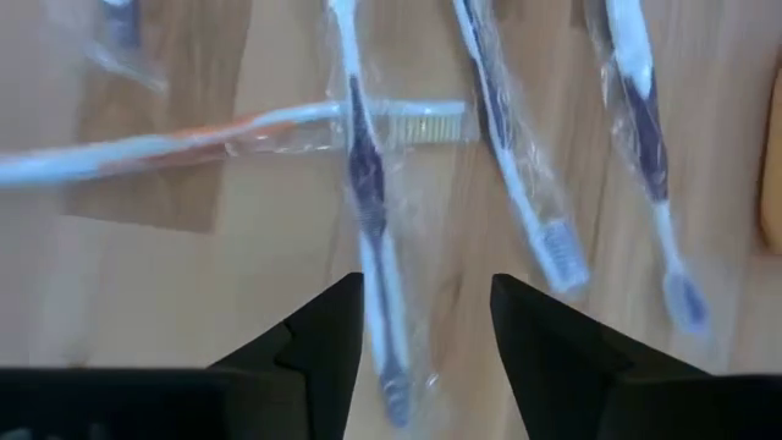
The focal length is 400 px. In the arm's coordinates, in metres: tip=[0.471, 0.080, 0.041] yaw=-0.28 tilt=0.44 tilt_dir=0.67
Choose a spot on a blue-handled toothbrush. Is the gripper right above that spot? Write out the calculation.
Blue-handled toothbrush: pixel (370, 209)
Where the gripper would land: (388, 268)
Error right in the picture ~ -0.007 m
Error up in the picture ~ 0.023 m
Picture right, in the arm's axes = (cos(yaw), sin(yaw)) = (cos(-0.28), sin(-0.28)) = (0.961, -0.276)
Picture up, in the arm's axes = (-sin(yaw), cos(yaw)) = (0.276, 0.961)
Move = error right * picture right + error up * picture up = -0.007 * (0.961, -0.276) + 0.023 * (0.276, 0.961) = (0.000, 0.024) m
New position = tip + move = (0.471, 0.080) + (0.000, 0.024) = (0.471, 0.104) m
Distance to move = sqrt(0.000**2 + 0.024**2) = 0.024 m
Lined up (within 0.02 m)? 0.024 >= 0.02, so no
